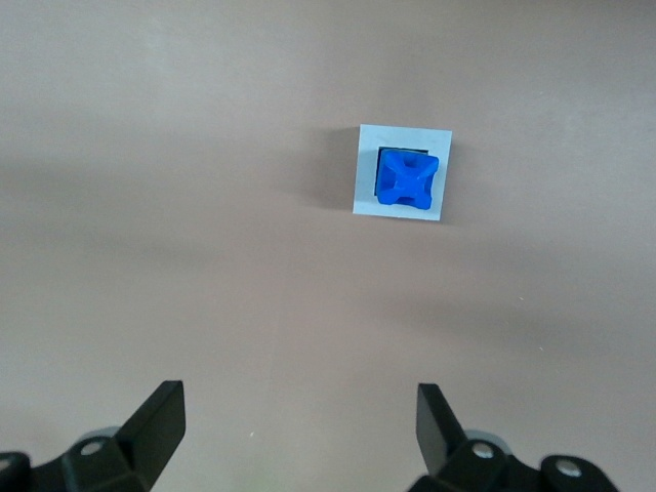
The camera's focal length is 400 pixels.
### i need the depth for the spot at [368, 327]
53.0 cm

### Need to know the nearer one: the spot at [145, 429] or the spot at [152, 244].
the spot at [145, 429]

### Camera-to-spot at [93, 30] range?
45.1 cm

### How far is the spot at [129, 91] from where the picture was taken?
46.6 cm

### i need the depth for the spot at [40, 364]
57.4 cm

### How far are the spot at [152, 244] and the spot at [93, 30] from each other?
25.8 cm

